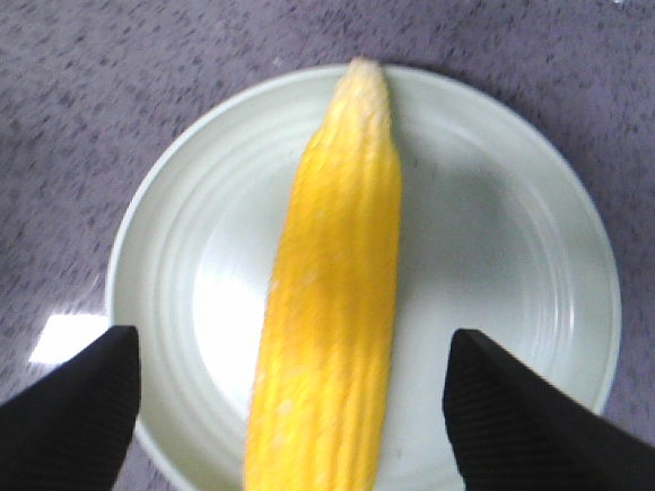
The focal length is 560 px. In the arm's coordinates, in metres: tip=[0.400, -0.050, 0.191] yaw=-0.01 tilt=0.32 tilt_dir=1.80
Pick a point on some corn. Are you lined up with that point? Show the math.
Corn: at (324, 356)
Where the gripper would land: (317, 300)
Gap right in the picture ≈ 0.003 m
Gap up in the picture ≈ -0.020 m
Picture right, in the arm's axes = (cos(yaw), sin(yaw)) = (cos(-0.01), sin(-0.01)) = (1.000, -0.010)
Picture up, in the arm's axes = (-sin(yaw), cos(yaw)) = (0.010, 1.000)
Move = gap right * picture right + gap up * picture up = 0.003 * (1.000, -0.010) + (-0.020) * (0.010, 1.000) = (0.003, -0.020) m
Goal = tip + move = (0.400, -0.050) + (0.003, -0.020) = (0.403, -0.070) m
Distance to move = sqrt(0.003^2 + (-0.020)^2) = 0.02022 m
Lined up (within 0.02 m)? 0.02022 >= 0.02, so no
